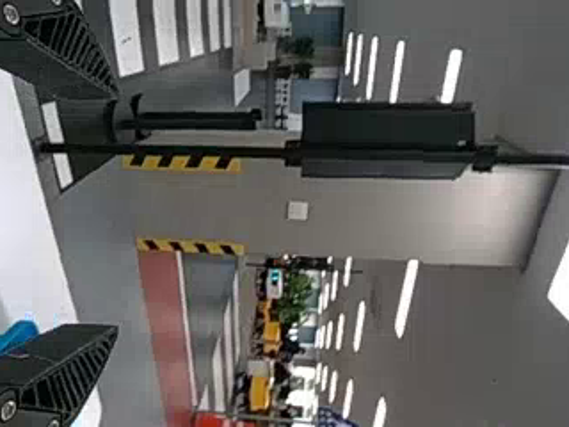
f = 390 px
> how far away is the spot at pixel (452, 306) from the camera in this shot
3801 mm
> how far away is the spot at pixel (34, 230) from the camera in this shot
579 mm
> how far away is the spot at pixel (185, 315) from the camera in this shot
4215 mm
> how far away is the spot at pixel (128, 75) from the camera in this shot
2519 mm
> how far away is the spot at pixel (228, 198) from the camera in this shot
2555 mm
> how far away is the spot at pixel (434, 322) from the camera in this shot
4178 mm
